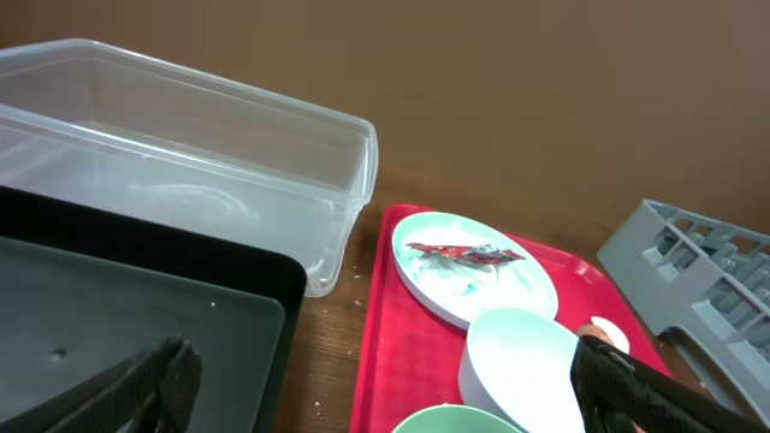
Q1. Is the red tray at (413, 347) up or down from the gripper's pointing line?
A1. Move down.

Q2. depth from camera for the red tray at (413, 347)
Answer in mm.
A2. 321 millimetres.

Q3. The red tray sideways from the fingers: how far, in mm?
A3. That's 23 millimetres right.

